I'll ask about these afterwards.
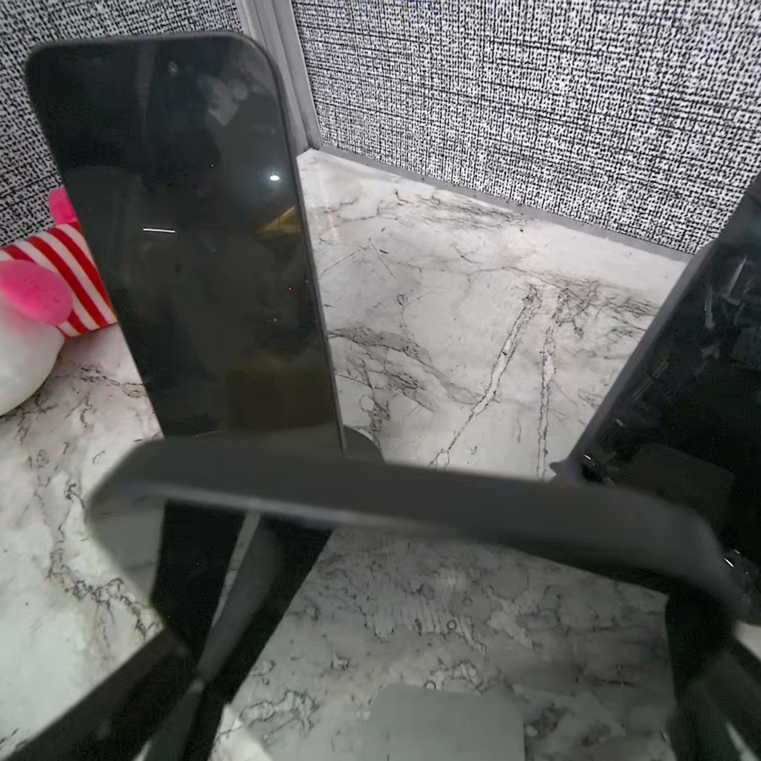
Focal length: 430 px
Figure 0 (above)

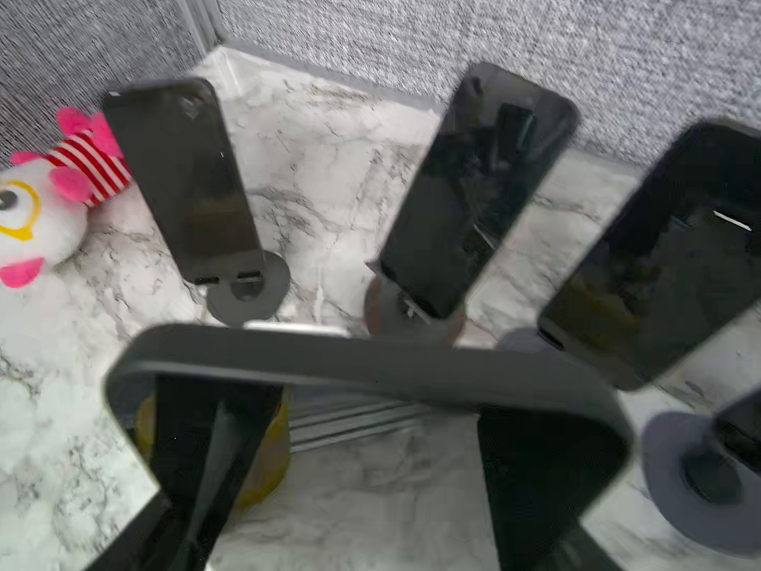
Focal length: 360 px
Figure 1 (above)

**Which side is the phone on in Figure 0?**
left

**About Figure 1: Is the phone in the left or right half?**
right

